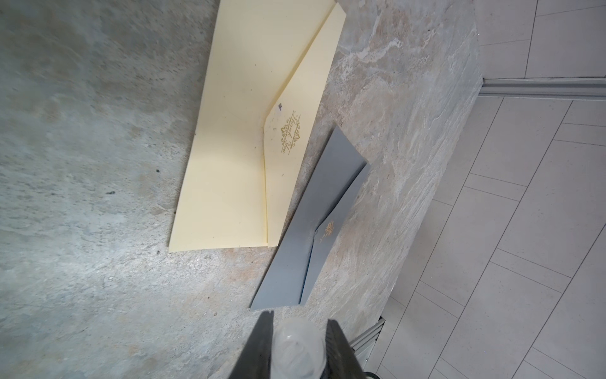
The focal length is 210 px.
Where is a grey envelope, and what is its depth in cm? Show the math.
Location: (341, 162)
Edge pixels: (276, 306), (352, 145)
Size in the image = sqrt((352 - 276)**2 + (306 - 145)**2) = 178 px
True size ~ 21.9 cm
Distance from the camera = focal length * true size / size in the image = 210 * 21.9 / 178 = 25.8 cm
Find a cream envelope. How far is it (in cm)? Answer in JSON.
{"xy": [274, 40], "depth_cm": 16.0}
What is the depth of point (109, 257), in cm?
13.9
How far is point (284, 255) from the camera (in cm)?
25.3
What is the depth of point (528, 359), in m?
0.51
